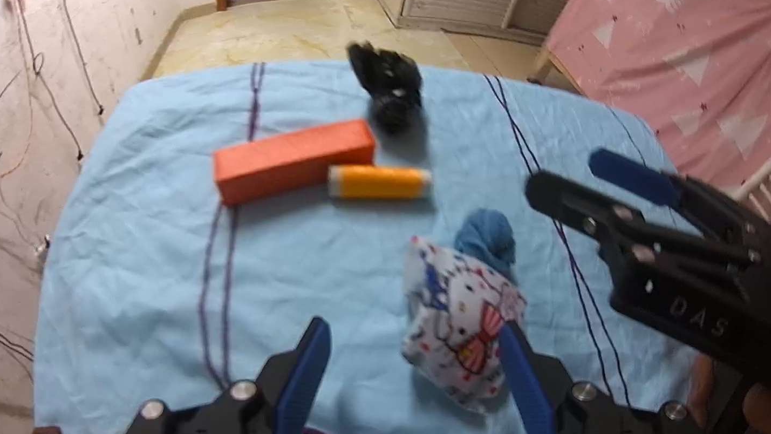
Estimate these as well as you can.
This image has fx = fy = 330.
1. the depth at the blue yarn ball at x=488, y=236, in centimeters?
15.8 cm
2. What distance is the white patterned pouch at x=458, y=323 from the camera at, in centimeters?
12.4 cm
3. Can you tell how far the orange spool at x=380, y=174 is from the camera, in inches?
7.0 in
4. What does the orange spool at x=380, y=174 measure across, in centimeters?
1.9 cm
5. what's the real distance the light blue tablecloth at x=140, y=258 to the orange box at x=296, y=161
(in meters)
0.106 m
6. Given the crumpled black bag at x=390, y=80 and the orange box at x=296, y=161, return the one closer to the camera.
the orange box
